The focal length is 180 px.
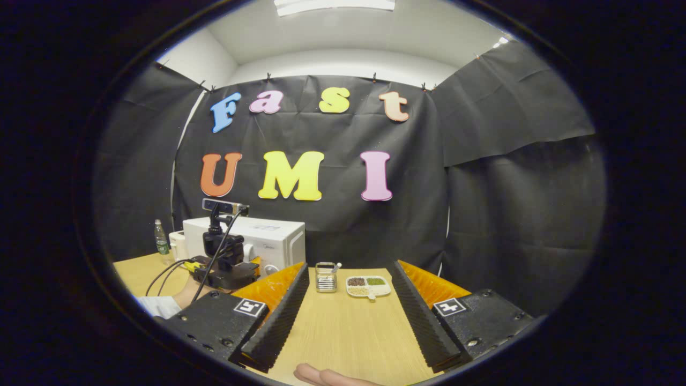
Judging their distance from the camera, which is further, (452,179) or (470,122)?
(452,179)

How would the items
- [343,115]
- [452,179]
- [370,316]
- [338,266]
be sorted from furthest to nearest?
[343,115], [452,179], [338,266], [370,316]

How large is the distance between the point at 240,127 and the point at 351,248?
1.07 meters

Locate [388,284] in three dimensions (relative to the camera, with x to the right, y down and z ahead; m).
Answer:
(0.164, 0.372, 0.552)

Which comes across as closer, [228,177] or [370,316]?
[370,316]

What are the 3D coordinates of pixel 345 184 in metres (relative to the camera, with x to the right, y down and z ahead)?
(0.004, -0.073, 0.883)

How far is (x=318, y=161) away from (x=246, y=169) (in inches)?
16.93

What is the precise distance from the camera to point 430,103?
2.994 ft

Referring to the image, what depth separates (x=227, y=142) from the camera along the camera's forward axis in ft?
2.74

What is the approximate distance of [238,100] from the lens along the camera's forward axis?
0.84 m

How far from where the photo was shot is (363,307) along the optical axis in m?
0.42

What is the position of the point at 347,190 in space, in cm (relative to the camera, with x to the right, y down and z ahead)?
(1.5, -4.1, 88.1)

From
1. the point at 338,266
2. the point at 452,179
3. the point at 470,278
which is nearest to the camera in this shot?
the point at 338,266

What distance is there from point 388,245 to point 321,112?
956 millimetres

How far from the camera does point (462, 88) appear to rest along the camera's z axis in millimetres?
620

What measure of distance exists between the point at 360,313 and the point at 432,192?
0.77 meters

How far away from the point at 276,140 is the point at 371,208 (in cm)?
69.3

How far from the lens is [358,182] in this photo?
2.897 feet

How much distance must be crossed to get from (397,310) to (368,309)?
0.09 meters

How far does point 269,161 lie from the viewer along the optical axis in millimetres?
887

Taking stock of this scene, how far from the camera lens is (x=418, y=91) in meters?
0.94

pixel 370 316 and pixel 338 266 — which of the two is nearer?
pixel 370 316

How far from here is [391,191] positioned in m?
0.88
